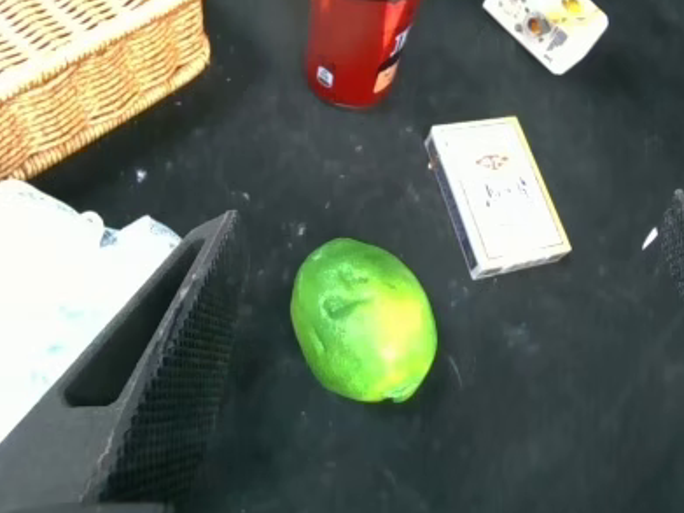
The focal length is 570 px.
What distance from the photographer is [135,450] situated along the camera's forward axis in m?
0.076

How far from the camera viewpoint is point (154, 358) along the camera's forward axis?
83mm

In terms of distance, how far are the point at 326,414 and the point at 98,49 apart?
20.5 centimetres

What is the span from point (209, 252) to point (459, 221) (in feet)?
0.812

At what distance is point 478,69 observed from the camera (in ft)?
1.281

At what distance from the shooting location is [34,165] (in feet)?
1.002

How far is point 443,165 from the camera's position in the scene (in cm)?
33.8

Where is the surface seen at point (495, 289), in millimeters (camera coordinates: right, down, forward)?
(92, 20, 329)

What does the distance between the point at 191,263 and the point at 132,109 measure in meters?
0.256

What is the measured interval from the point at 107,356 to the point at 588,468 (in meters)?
0.289

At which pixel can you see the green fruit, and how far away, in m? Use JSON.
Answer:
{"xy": [364, 319], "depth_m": 0.247}

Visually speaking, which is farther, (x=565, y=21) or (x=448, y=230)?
(x=565, y=21)

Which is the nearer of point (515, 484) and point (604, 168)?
point (515, 484)

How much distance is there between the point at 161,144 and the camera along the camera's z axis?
0.329 meters

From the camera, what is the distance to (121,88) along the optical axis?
12.21 inches

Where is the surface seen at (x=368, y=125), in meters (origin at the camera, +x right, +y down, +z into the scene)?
(0.018, -0.083, 0.357)

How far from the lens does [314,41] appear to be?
1.077 feet

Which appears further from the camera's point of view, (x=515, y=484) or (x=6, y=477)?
(x=515, y=484)
